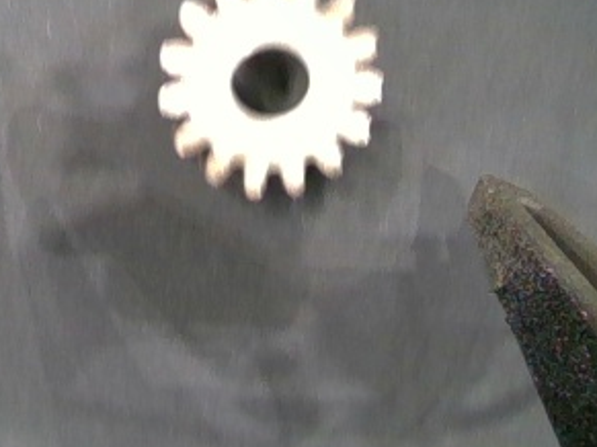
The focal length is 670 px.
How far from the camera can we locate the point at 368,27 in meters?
0.147

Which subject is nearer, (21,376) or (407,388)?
(21,376)

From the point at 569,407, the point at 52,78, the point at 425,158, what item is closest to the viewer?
the point at 569,407

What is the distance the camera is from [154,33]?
13.8 cm

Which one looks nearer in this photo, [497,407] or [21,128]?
[21,128]

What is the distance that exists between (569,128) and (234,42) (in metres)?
0.080

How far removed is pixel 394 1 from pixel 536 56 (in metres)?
0.034

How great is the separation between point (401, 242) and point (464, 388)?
0.135ft

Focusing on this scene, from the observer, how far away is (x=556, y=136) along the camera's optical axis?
16.3 cm

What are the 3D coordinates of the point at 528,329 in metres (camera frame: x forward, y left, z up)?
(0.114, -0.035, -0.017)

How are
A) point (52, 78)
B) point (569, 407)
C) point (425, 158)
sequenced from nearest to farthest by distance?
point (569, 407)
point (52, 78)
point (425, 158)

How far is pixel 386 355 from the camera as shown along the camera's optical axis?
6.57 inches

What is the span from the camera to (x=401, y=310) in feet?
0.541

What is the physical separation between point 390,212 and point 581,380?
0.066 metres

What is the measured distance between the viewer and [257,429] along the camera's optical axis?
0.165 m

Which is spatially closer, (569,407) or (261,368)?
(569,407)

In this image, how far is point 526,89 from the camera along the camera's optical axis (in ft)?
0.521

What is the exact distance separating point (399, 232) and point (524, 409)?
0.057 meters

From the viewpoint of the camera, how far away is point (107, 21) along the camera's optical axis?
13.5cm

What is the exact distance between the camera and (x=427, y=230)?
0.530 ft

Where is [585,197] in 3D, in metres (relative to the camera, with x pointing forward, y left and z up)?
(0.168, -0.064, 0.006)

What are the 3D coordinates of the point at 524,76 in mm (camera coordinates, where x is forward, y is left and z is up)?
(158, -48, 32)

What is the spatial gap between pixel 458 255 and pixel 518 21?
5.3cm
